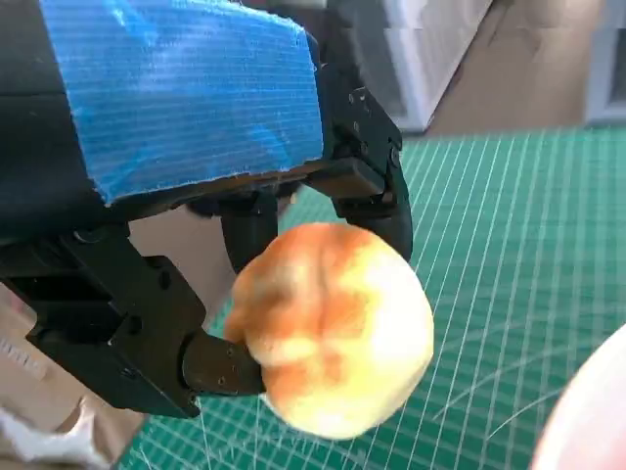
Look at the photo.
- i need the depth for the spot at (498, 306)
- 20.2 centimetres.
- Camera-to-spot at (513, 345) range?
- Estimated at 18.5 centimetres.
- the depth at the spot at (167, 450)?
- It's roughly 21.7 centimetres from the lens.
- How much more distant than the spot at (506, 379) is the spot at (476, 155)?
- Roughly 11.4 centimetres farther from the camera.
- Compute the depth of the spot at (567, 331) in camera coordinates.
- I'd estimate 18.0 centimetres.
- how far apart the spot at (513, 345) and the spot at (522, 453)
- 4.9 centimetres
- I want to know how far the spot at (522, 453) is from the camera.
- Approximately 15.4 centimetres.
- how far is the spot at (506, 379) from the spot at (476, 155) in real life
- I get 17.5 centimetres.
